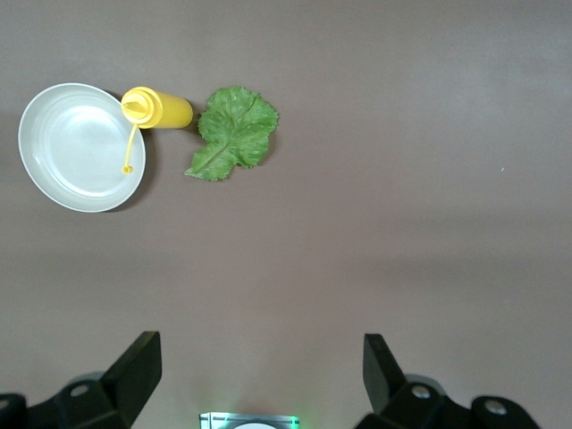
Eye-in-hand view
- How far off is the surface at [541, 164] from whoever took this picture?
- 53.7cm from the camera.
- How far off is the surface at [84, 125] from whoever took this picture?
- 54.4cm from the camera.
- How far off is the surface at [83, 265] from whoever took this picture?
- 60.7cm from the camera.
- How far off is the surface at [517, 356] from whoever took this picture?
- 61.8cm from the camera.
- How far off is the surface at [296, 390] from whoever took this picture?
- 65.1cm from the camera.
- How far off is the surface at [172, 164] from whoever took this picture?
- 55.9cm from the camera.
